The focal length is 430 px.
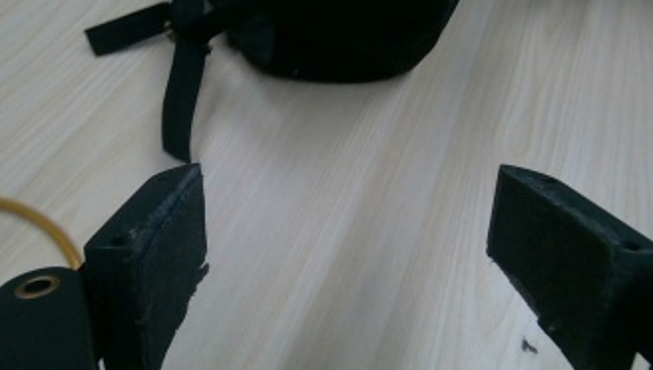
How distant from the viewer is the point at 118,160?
21.7 cm

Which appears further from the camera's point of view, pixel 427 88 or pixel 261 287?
pixel 427 88

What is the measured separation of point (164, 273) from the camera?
76mm

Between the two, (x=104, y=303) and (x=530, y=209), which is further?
(x=530, y=209)

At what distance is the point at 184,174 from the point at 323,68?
163 mm

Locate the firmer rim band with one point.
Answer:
(357, 36)

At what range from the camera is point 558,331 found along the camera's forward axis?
0.082 m

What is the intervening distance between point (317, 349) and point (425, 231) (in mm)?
72

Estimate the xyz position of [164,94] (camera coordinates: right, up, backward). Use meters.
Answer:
(-0.093, 0.052, -0.241)

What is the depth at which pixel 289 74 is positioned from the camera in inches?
9.68

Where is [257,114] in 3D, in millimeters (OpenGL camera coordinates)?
(-38, 39, -236)

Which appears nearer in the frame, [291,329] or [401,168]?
[291,329]

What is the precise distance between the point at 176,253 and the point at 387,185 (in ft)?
0.484

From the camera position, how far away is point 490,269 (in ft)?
0.641

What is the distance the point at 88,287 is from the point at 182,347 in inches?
4.64

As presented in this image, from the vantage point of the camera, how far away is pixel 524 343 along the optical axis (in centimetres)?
18.0

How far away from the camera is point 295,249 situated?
19.6 centimetres

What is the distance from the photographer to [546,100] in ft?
0.819
